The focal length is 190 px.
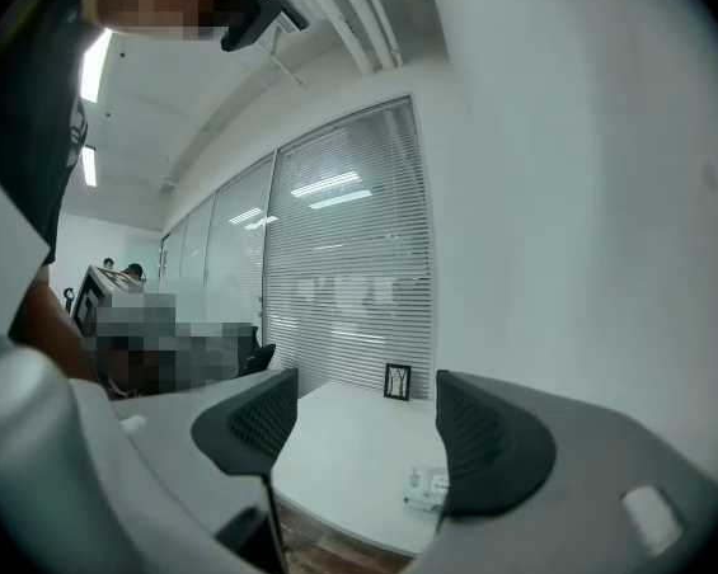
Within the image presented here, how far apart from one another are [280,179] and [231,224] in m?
0.705

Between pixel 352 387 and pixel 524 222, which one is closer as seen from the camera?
pixel 524 222

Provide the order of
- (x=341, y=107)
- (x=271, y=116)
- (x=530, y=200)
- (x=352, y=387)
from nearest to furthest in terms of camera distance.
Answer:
(x=530, y=200) < (x=352, y=387) < (x=341, y=107) < (x=271, y=116)

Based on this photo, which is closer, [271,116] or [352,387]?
[352,387]

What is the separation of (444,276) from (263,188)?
59.28 inches

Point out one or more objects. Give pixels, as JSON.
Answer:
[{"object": "pack", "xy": [426, 490]}]

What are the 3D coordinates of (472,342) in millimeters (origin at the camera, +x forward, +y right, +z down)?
(720, 468, 235)

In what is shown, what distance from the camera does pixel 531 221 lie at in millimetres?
604

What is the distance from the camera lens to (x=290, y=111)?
131.2cm

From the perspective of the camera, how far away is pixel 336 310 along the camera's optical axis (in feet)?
3.386

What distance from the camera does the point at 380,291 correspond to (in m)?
0.922

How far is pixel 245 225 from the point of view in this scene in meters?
1.464

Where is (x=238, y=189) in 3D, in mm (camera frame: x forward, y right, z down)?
(1591, -1204, -947)

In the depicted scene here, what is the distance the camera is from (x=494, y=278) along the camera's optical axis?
0.685m

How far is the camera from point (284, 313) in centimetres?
121.1

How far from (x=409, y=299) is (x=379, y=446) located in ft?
1.932

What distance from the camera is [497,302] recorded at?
678 mm

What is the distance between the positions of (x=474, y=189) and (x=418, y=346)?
0.749 meters
